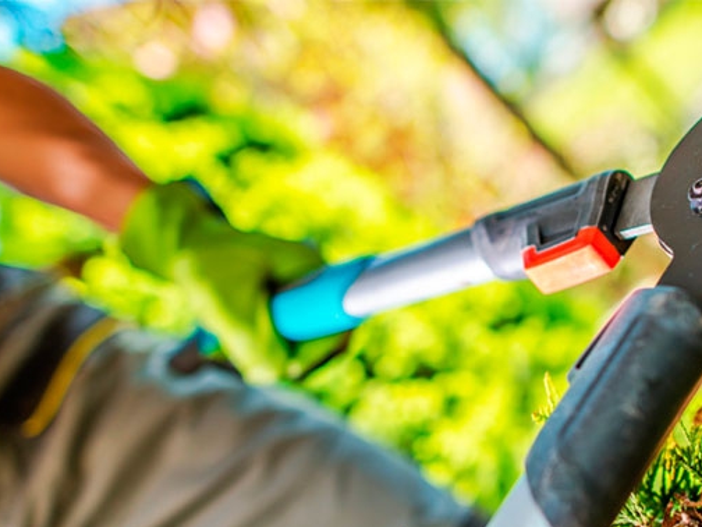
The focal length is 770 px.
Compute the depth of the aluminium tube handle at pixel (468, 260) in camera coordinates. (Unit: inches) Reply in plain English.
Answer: The z-distance from the camera to the aluminium tube handle at pixel (468, 260) is 19.3 inches.
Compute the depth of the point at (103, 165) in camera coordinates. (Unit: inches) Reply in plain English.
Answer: The z-distance from the camera to the point at (103, 165) is 28.7 inches.
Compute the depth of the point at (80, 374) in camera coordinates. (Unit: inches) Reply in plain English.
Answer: The z-distance from the camera to the point at (80, 374) is 28.2 inches.
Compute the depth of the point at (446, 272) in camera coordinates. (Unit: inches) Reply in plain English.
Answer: The z-distance from the camera to the point at (446, 272) is 19.8 inches.
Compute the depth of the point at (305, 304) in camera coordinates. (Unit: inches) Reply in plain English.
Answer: The z-distance from the camera to the point at (305, 304) is 24.2 inches.
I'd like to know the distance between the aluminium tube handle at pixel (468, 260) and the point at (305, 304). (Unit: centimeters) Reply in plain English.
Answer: The distance separating the aluminium tube handle at pixel (468, 260) and the point at (305, 304) is roughly 18.2 centimeters.
